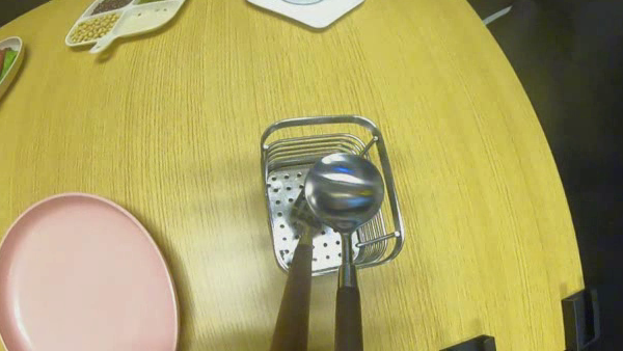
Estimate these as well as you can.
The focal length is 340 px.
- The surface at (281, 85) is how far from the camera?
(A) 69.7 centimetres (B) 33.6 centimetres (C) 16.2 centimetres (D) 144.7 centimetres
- B
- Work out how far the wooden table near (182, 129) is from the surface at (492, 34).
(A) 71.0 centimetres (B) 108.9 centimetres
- A
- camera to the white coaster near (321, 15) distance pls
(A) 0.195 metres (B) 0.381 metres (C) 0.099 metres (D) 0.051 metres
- B
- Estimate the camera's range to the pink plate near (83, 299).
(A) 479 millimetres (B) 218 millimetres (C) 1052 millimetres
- B
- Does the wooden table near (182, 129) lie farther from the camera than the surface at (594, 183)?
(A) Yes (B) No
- B
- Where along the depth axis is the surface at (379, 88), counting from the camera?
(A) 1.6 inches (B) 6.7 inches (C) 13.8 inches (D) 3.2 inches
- C
